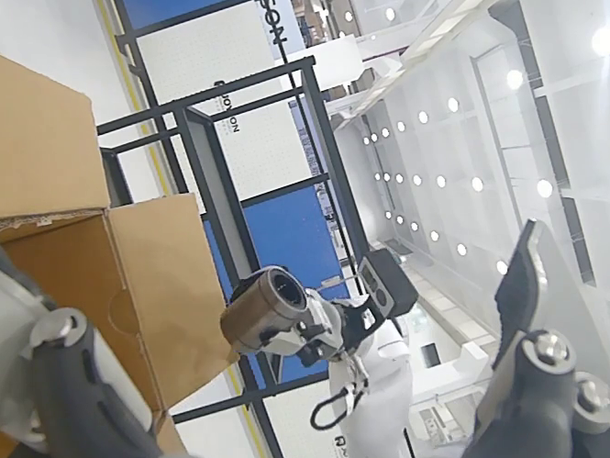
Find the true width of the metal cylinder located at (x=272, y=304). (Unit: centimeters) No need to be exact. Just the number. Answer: 5
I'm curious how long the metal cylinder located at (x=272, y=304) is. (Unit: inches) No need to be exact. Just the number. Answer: 3
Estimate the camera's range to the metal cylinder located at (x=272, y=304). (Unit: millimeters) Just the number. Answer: 402
